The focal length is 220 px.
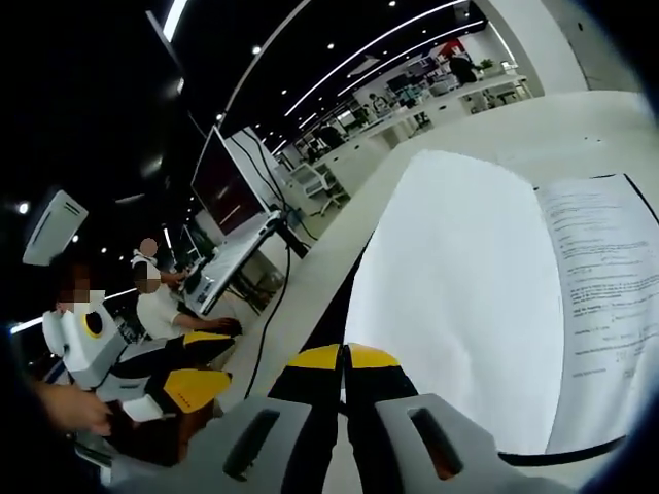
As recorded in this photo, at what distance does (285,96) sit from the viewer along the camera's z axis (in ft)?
12.578

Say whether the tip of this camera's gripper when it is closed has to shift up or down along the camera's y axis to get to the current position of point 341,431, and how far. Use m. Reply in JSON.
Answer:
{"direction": "down", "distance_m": 0.104}

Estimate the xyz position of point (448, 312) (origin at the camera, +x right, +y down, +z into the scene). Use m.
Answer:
(0.089, 0.049, 0.155)

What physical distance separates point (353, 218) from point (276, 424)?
0.511 meters

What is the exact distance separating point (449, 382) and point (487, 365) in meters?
0.032

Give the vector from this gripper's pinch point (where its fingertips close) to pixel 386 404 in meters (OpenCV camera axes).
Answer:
(0.011, -0.014, -0.071)

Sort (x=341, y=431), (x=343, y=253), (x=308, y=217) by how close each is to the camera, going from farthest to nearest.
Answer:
1. (x=308, y=217)
2. (x=343, y=253)
3. (x=341, y=431)

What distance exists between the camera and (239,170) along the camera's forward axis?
385mm

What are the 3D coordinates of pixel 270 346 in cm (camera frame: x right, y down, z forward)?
(-11.4, 15.8, 32.6)

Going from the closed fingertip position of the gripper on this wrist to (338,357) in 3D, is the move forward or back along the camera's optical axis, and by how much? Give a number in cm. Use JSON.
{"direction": "back", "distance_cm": 3.0}

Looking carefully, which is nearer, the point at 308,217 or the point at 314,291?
the point at 314,291

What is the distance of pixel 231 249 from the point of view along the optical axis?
1.554 ft

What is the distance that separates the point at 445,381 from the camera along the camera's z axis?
0.413 feet

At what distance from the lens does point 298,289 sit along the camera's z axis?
0.425 metres

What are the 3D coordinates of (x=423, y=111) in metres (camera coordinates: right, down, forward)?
(0.866, -1.426, 1.753)

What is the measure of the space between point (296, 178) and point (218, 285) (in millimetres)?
3161

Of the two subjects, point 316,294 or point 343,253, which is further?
point 343,253

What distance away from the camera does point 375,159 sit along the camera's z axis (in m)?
2.346

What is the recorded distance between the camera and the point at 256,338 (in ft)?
1.220

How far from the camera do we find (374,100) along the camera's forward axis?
4697 mm

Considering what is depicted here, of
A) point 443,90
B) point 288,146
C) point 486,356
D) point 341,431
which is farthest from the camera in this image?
point 288,146

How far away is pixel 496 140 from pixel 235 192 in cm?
64.4

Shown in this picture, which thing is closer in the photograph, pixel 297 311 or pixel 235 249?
pixel 297 311

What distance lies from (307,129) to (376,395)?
572.1 cm

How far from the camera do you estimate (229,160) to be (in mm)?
380

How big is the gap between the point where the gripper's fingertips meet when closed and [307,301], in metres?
0.252

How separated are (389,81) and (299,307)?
601.7 cm
